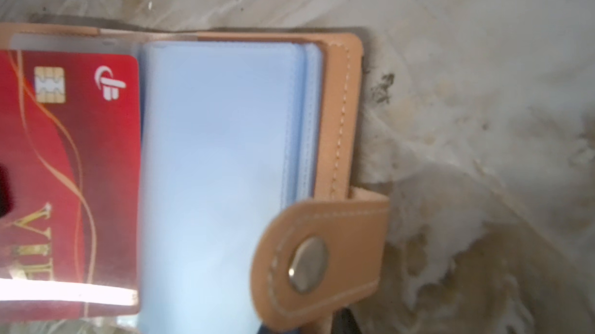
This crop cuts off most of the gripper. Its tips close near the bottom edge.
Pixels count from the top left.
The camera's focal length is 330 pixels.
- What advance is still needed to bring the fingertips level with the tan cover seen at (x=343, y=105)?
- 0.025 meters
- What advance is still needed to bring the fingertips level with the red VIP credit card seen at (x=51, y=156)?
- 0.034 meters
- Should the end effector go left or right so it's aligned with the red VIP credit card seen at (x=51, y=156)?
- left
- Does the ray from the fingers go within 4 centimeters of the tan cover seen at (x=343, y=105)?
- no
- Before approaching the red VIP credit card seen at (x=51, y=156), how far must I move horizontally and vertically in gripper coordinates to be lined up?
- left by 0.089 meters / up by 0.034 meters
